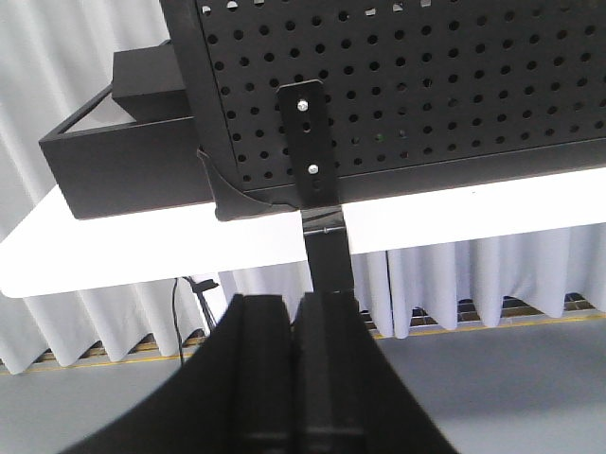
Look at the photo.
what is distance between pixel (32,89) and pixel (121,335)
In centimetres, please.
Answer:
73.4 centimetres.
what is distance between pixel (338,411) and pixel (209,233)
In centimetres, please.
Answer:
28.3 centimetres.
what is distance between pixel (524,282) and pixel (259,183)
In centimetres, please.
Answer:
118.5 centimetres.
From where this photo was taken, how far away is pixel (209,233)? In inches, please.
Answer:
13.7 inches.
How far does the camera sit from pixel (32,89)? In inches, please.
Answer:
41.9 inches.
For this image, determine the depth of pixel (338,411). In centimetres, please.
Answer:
7.3 centimetres.
